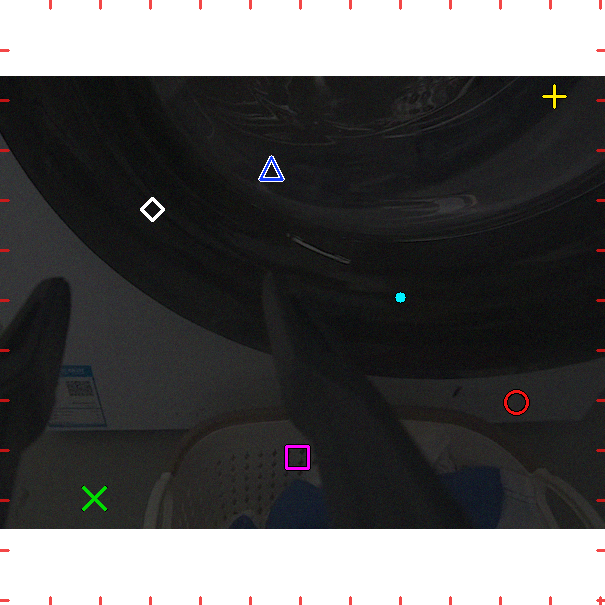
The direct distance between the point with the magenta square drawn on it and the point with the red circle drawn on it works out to 25.9 cm.
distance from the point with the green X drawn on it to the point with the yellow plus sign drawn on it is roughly 55.4 cm
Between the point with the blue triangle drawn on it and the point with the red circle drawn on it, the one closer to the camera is the point with the blue triangle drawn on it.
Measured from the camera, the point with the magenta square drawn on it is 47.8 cm away.
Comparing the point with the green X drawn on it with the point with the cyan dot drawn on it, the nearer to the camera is the point with the cyan dot drawn on it.
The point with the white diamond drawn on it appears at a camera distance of 32.4 cm.
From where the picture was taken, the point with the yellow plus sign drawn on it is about 36.9 cm away.
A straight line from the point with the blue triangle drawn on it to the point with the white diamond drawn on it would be 10.0 cm long.
